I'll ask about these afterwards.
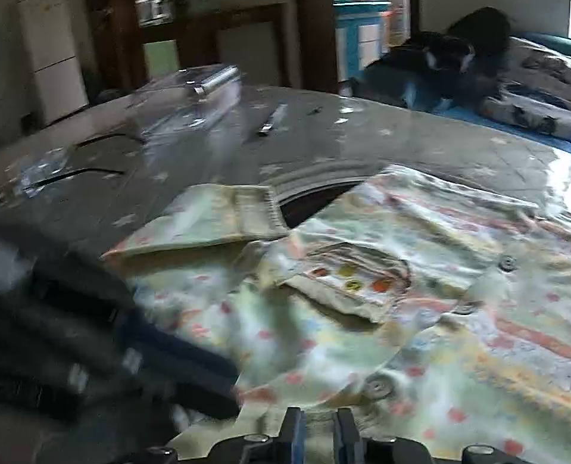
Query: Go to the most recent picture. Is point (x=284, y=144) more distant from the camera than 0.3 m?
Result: yes
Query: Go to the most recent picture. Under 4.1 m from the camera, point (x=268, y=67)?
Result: yes
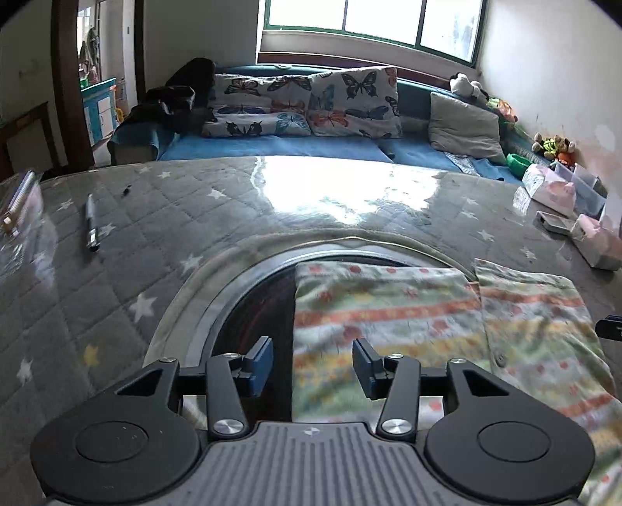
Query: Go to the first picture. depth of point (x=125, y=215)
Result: Looks like 0.44 m.
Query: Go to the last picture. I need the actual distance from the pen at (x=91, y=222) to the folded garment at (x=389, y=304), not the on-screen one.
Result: Best guess: 0.34 m.
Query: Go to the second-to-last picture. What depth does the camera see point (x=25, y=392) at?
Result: 0.11 m.
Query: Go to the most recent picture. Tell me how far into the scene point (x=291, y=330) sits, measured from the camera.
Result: The depth is 0.21 m.
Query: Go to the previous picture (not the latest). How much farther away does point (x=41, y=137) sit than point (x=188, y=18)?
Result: About 1.20 m.
